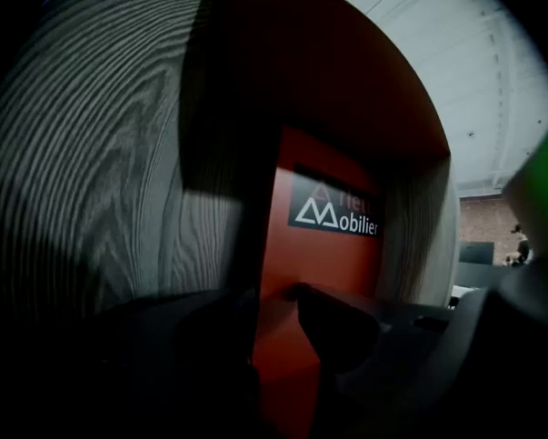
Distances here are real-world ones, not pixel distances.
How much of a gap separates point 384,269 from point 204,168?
0.252 m

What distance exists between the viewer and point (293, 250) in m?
0.116

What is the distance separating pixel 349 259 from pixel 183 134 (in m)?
0.188

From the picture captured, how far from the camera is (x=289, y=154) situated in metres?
0.123

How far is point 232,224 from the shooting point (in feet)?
0.431

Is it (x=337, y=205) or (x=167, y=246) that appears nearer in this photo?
(x=167, y=246)

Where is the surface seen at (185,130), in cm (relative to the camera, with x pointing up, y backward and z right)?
(6.6, -8.1, -6.6)

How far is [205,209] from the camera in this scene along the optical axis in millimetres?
121

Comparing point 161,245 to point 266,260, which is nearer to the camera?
point 161,245

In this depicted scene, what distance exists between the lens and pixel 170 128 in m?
0.060

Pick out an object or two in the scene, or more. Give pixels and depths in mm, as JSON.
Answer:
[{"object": "red back panel", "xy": [323, 257], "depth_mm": 119}]

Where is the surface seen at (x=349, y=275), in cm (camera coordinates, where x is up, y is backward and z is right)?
(-6.3, -13.4, 8.3)

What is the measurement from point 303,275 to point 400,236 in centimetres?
14.6

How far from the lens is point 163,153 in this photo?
0.204ft

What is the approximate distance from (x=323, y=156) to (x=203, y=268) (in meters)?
0.160

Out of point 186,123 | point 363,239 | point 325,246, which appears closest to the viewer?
point 186,123

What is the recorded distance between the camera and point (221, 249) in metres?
0.127

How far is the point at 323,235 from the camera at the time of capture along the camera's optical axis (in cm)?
12.6
